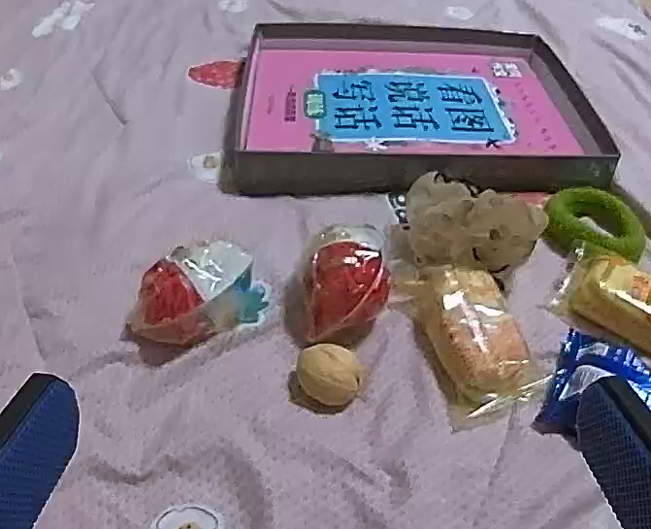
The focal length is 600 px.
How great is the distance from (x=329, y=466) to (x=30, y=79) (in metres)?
0.480

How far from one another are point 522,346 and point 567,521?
9.6 cm

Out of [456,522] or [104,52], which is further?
[104,52]

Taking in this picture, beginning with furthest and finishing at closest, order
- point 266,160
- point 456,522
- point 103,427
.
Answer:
point 266,160 → point 103,427 → point 456,522

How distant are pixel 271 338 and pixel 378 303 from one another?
62mm

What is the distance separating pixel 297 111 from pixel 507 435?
0.339m

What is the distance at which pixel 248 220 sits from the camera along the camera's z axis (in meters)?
0.408

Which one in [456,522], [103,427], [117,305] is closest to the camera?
[456,522]

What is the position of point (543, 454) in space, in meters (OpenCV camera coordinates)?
(0.106, 0.095, 0.270)

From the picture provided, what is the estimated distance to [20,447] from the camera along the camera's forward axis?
8.8 cm

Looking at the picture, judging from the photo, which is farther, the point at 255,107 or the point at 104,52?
the point at 104,52

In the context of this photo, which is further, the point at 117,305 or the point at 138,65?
the point at 138,65

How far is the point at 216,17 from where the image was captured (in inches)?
24.99

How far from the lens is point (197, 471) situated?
26.7cm

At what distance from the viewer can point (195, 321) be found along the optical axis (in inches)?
12.13

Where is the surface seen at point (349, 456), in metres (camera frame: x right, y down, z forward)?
(0.011, 0.091, 0.275)

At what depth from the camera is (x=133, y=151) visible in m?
0.452

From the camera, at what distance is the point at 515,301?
35.2cm

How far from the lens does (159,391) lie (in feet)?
0.976

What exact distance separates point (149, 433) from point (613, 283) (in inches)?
10.54

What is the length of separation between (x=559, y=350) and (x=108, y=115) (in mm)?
406

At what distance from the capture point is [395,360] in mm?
320

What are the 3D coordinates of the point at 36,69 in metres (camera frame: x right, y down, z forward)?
(-0.299, -0.194, 0.542)
